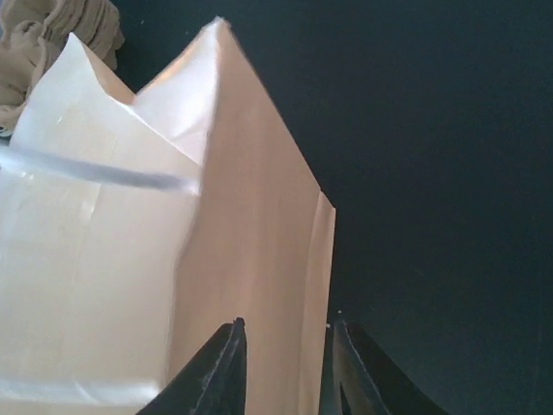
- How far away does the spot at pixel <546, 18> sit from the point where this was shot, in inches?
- Somewhere near 15.5 in.
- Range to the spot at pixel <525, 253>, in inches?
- Maybe 13.2 in.
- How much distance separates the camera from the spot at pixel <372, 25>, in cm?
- Somewhere near 45.1 cm.
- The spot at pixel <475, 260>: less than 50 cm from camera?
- Yep.
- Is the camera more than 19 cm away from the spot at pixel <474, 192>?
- Yep.
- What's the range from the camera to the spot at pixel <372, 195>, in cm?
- It's roughly 38.9 cm from the lens.
